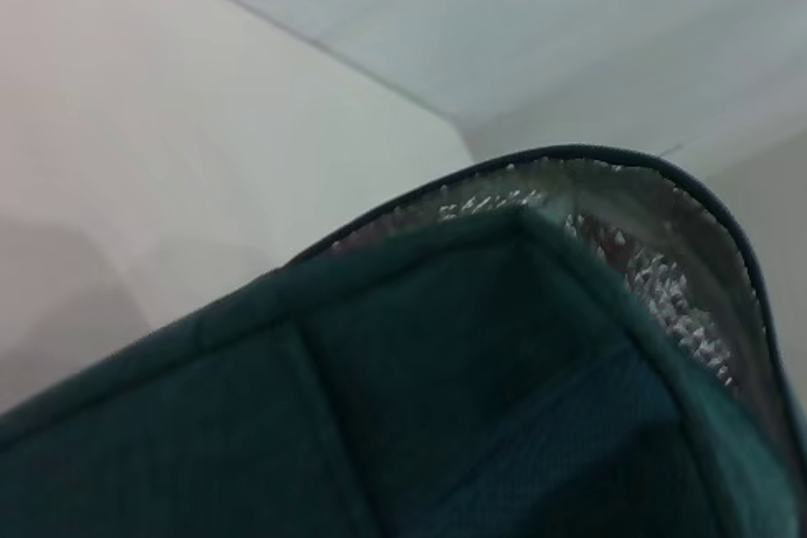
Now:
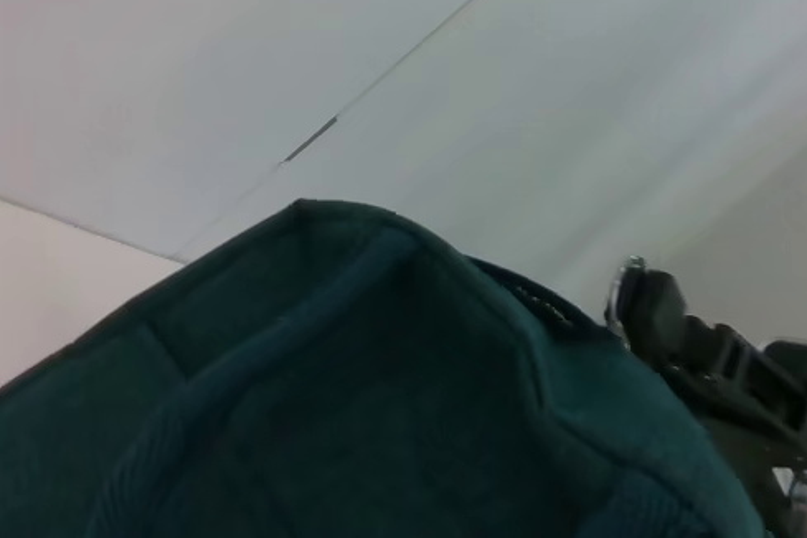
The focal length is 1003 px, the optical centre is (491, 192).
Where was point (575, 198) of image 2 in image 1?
[743, 50]
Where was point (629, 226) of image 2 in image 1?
[790, 87]
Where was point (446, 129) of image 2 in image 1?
out of view
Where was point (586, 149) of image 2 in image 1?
[773, 1]
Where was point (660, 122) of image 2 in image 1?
out of view
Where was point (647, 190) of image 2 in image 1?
out of view
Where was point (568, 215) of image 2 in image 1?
[730, 66]
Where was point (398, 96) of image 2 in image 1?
out of view
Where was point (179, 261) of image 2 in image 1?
[316, 48]
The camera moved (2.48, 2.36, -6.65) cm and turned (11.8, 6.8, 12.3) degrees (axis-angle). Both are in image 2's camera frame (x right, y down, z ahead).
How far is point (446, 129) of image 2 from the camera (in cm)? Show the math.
Match in image 1: out of view, so can't triangulate
Depth by eye ≈ 78.4 cm
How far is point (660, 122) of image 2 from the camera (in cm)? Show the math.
Match in image 1: out of view, so can't triangulate
Depth by eye ≈ 111.3 cm
